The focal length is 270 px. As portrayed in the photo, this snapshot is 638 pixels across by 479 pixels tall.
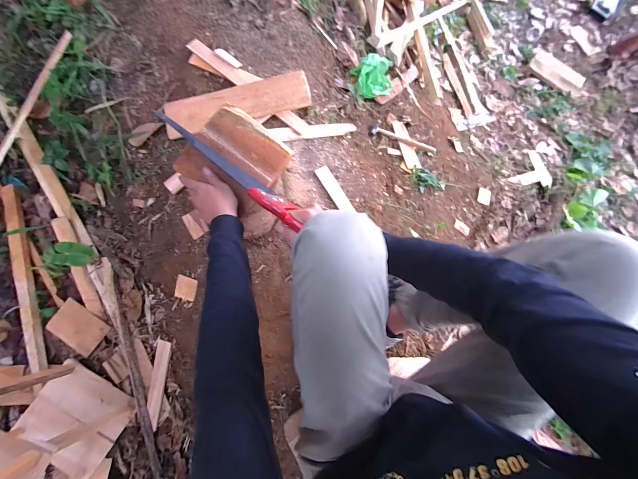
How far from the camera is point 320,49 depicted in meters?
0.942

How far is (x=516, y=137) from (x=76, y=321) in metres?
1.906

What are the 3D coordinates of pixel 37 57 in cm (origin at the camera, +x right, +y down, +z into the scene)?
(-75.0, -48.6, 73.1)

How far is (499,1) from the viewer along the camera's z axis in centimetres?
158.7

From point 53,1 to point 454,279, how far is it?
1.102 m

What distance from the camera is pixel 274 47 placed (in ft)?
2.692

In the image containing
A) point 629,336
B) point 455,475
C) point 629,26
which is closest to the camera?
point 629,336

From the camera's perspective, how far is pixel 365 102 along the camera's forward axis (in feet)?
3.339

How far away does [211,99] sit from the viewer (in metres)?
0.753

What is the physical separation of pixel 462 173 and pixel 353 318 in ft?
3.155

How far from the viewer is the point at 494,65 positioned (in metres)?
1.434

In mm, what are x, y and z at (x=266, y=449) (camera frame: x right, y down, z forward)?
(-57, 228, 298)

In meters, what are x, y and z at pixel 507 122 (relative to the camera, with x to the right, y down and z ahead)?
(0.933, -0.582, 1.360)

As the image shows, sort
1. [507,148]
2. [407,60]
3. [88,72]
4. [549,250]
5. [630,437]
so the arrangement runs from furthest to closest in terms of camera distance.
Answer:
[507,148] > [407,60] > [88,72] > [549,250] > [630,437]

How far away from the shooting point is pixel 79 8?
2.299 feet

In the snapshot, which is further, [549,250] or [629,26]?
[629,26]

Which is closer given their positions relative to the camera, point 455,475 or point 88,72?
point 455,475

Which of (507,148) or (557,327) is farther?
(507,148)

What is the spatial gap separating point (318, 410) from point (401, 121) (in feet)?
3.290

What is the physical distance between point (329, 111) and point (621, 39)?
6.461 feet

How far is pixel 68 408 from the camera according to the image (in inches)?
29.00

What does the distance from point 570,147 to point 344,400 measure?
67.88 inches

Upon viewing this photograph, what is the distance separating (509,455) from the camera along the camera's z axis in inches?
9.03
